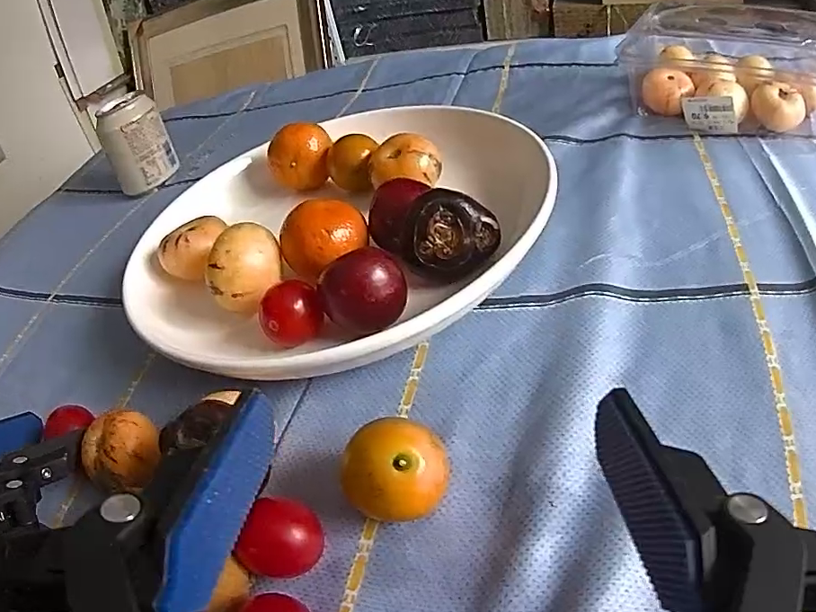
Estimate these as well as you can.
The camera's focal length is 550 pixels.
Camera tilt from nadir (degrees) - 49°
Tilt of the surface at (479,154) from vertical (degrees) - 52°
